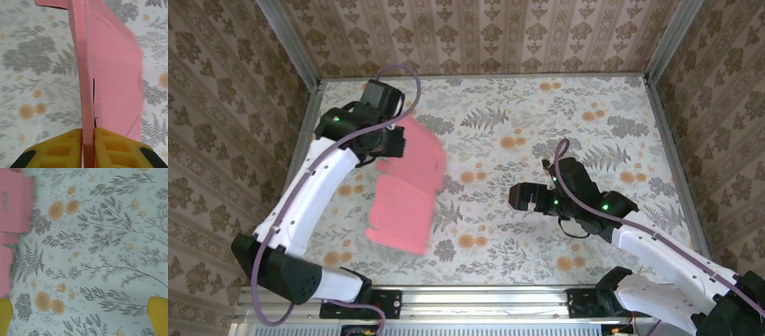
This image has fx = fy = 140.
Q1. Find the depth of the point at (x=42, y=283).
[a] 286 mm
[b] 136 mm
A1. [a] 286 mm

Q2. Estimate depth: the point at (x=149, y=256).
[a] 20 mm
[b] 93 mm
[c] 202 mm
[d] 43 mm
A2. [c] 202 mm

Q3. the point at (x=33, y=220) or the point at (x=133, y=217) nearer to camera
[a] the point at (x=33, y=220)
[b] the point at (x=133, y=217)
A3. [b] the point at (x=133, y=217)

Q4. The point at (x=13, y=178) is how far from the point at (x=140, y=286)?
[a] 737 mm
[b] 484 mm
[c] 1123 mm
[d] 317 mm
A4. [d] 317 mm

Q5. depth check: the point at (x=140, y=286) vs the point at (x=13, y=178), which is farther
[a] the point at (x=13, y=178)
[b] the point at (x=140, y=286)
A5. [a] the point at (x=13, y=178)

